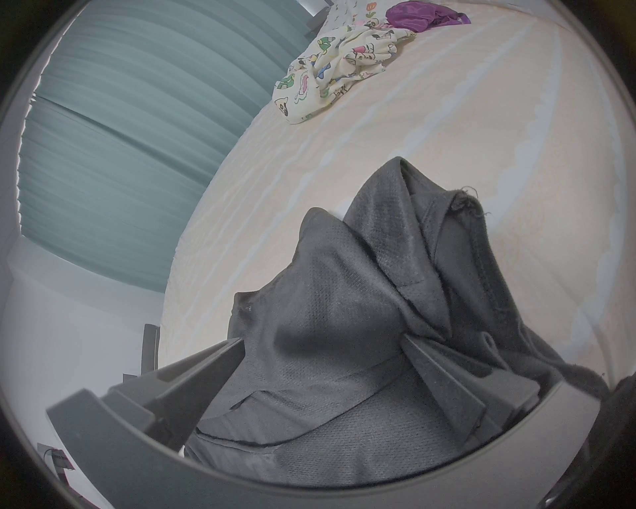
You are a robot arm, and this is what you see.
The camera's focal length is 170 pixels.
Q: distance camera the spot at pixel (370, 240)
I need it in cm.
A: 9
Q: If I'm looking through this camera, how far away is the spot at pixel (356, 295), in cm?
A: 8
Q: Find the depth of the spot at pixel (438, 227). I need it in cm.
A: 7
